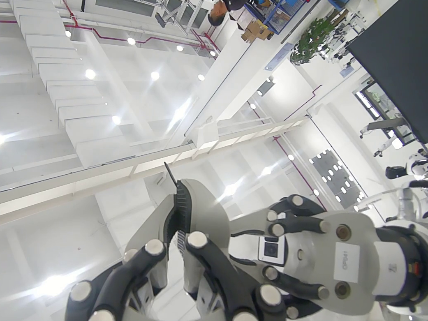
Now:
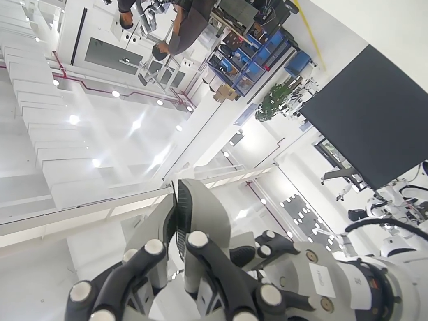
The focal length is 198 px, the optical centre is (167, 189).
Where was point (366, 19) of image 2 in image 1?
out of view
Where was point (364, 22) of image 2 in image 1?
out of view
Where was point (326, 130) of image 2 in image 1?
[377, 72]
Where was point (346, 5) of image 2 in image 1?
out of view
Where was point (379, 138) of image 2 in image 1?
out of view
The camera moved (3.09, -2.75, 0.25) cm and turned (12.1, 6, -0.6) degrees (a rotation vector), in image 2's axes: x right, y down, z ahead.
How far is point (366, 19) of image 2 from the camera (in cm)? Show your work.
In image 1: out of view, so can't triangulate
Estimated depth ≈ 32.1 cm
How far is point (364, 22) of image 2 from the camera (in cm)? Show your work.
In image 1: out of view, so can't triangulate
Estimated depth ≈ 33.1 cm
